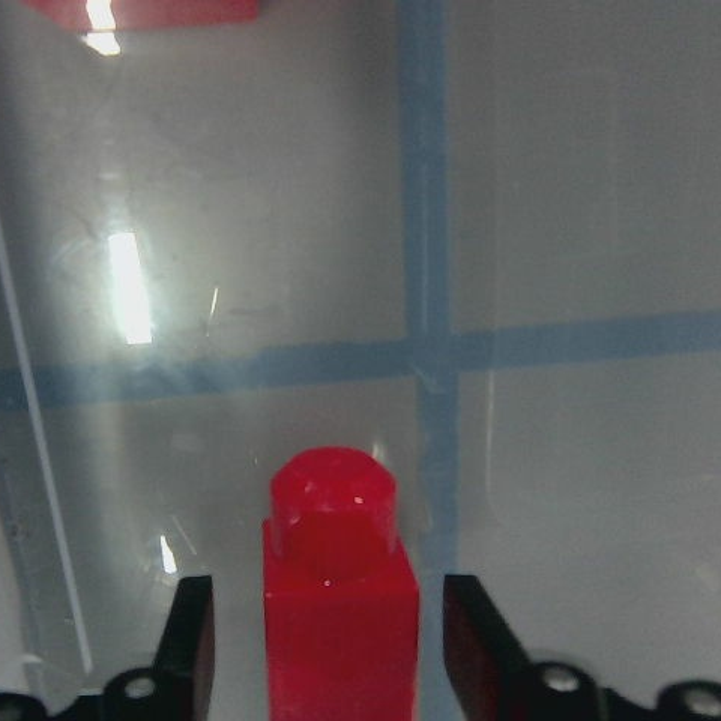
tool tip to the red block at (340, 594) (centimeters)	2.6
